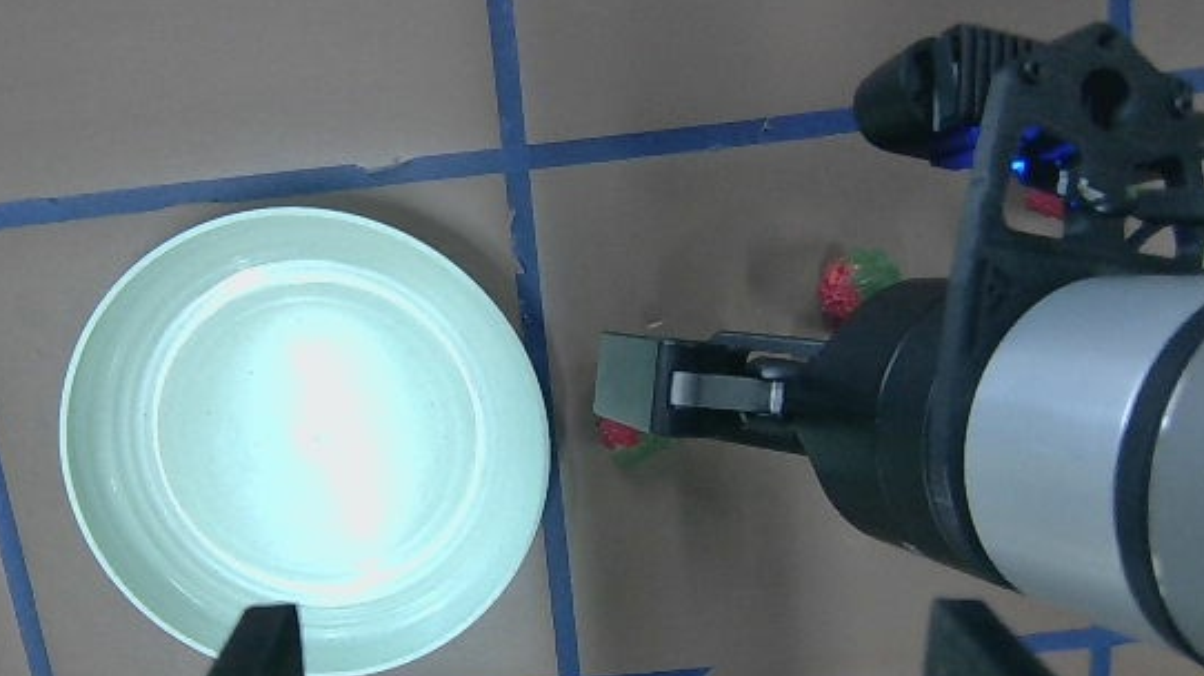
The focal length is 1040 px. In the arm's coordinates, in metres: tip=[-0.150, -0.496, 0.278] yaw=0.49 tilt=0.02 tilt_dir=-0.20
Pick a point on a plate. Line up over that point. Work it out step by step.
Plate: at (305, 423)
Going straight down, the gripper lands at: (572, 326)
Offset right in the image ~ -0.112 m
Offset up in the image ~ -0.039 m
Image right, in the arm's axes = (cos(yaw), sin(yaw)) = (cos(0.49), sin(0.49)) = (0.882, 0.471)
Image up, in the arm's axes = (-sin(yaw), cos(yaw)) = (-0.471, 0.882)
Move = offset right * image right + offset up * image up = -0.112 * (0.882, 0.471) + (-0.039) * (-0.471, 0.882) = (-0.080, -0.087) m
Goal = tip + move = (-0.150, -0.496) + (-0.080, -0.087) = (-0.230, -0.583) m
Length of the move = sqrt((-0.080)**2 + (-0.087)**2) = 0.118 m
Lined up to begin with (within 0.02 m)? 0.118 >= 0.02, so no
